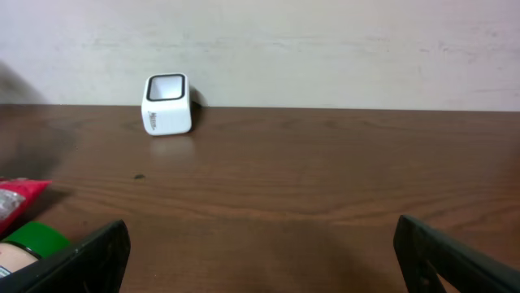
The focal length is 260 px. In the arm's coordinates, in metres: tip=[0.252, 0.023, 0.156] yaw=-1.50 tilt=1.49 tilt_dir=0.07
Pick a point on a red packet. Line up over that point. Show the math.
Red packet: at (20, 190)
Spot straight below the gripper: below the picture
Gap right in the picture ≈ -0.292 m
Gap up in the picture ≈ 0.182 m
Picture right, in the arm's axes = (cos(yaw), sin(yaw)) = (cos(-1.50), sin(-1.50)) = (0.071, -0.997)
Picture up, in the arm's axes = (-sin(yaw), cos(yaw)) = (0.997, 0.071)
Move = gap right × picture right + gap up × picture up = -0.292 × (0.071, -0.997) + 0.182 × (0.997, 0.071) = (0.161, 0.304) m
New position = tip + move = (0.252, 0.023) + (0.161, 0.304) = (0.413, 0.327) m
Length of the move = √(0.161² + 0.304²) = 0.344 m
Lined up already (within 0.02 m)? 0.344 ≥ 0.02, so no
